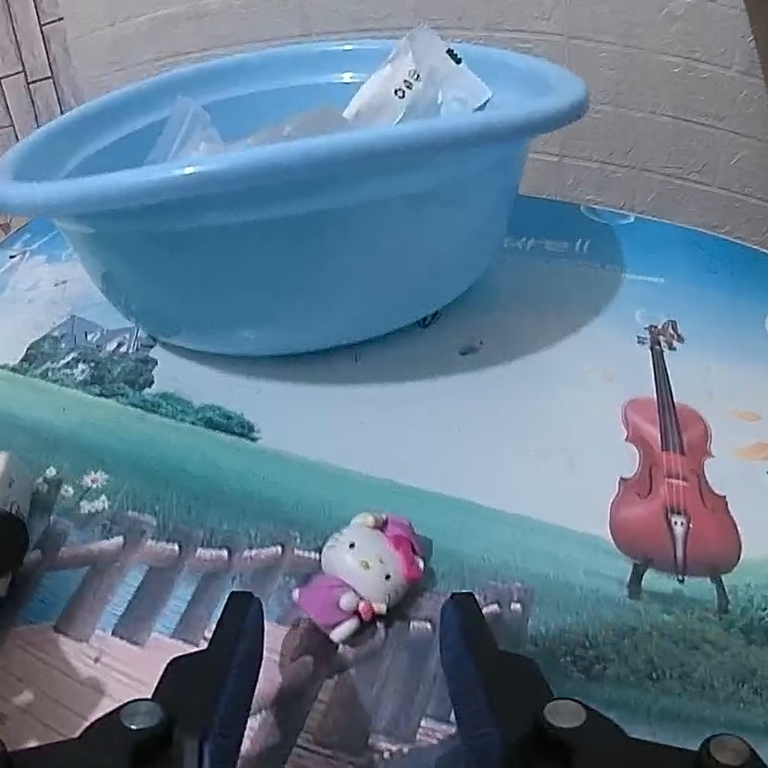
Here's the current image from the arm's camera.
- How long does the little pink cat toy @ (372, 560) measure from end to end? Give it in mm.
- 36mm
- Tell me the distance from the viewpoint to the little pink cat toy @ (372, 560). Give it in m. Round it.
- 0.14m
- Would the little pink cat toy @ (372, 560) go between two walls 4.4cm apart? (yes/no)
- yes
